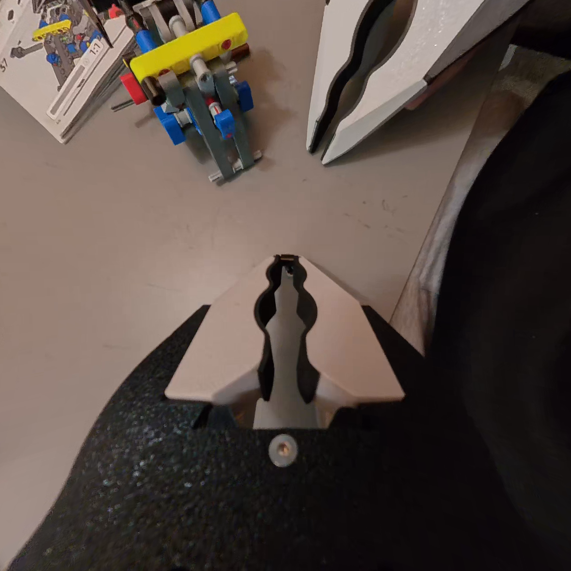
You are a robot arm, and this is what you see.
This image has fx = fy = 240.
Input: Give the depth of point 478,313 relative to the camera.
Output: ~15.4 centimeters
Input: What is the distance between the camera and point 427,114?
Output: ~16.2 centimeters
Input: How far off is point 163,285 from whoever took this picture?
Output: ~16.7 centimeters
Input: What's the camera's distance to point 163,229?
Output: ~16.9 centimeters
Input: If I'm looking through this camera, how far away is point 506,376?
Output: ~13.9 centimeters
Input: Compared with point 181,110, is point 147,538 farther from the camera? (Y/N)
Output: N
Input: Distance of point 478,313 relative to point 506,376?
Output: ~3.8 centimeters
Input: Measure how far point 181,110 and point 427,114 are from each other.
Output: ~16.0 centimeters
